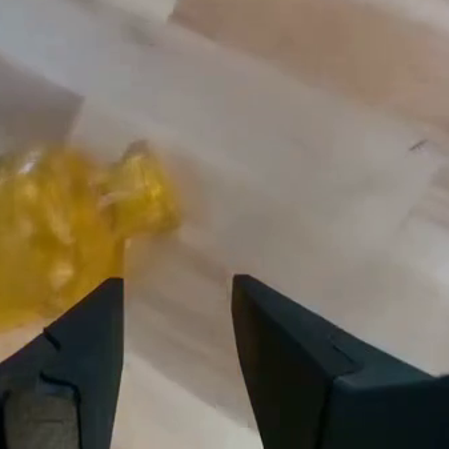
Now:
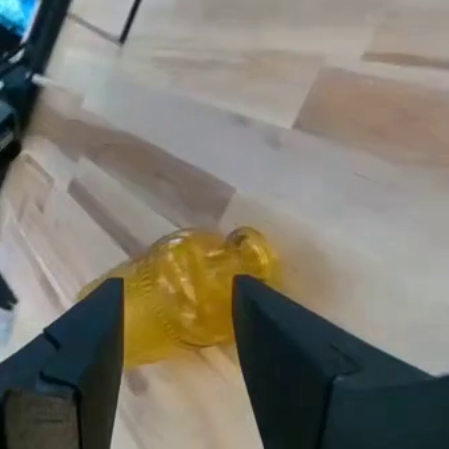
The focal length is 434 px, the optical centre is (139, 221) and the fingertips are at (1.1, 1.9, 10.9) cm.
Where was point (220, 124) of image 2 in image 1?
out of view
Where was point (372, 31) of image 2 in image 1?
out of view
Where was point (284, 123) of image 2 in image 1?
[156, 11]
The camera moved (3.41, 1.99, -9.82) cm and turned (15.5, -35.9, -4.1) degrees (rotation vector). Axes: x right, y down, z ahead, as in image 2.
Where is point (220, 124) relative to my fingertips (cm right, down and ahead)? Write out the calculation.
Match in image 1: out of view, so can't triangulate
Depth by eye ≈ 29.9 cm
Right of the camera = (x − centre x) × depth / focal length = (220 − 139) × 29.9 / 434 = 5.6 cm
Down from the camera = (y − centre y) × depth / focal length = (124 − 221) × 29.9 / 434 = -6.7 cm
Offset = (right, down, depth) − fingertips = (5.6, -6.7, 29.9) − (1.1, 1.9, 10.9) = (4.5, -8.6, 19.0) cm
If I closed now, would that point be between the fingertips? no
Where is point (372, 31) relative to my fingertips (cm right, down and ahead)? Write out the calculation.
Match in image 1: out of view, so can't triangulate
Depth by eye ≈ 22.1 cm
Right of the camera ≈ 12.0 cm
Down from the camera ≈ -9.8 cm
Offset = (right, down, depth) − fingertips = (12.0, -9.8, 22.1) − (1.1, 1.9, 10.9) = (10.9, -11.7, 11.2) cm
If I closed now, would that point be between the fingertips? no
